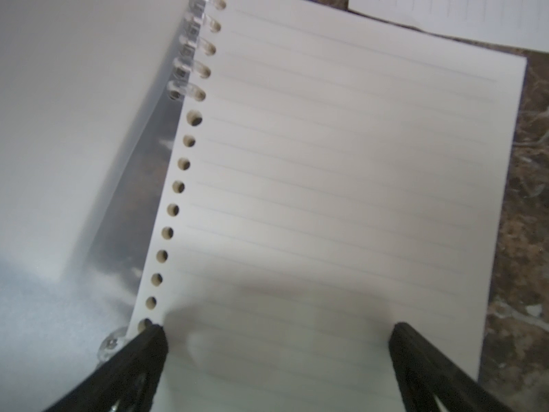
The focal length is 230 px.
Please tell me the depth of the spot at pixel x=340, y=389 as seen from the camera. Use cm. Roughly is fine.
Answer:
About 10 cm
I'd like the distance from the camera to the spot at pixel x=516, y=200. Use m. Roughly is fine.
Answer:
About 0.10 m
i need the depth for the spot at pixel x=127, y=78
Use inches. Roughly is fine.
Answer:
About 4 in
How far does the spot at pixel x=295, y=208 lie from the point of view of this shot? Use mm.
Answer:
About 102 mm
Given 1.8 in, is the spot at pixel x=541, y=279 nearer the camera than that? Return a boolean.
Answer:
False
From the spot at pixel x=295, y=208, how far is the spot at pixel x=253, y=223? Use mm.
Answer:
About 20 mm
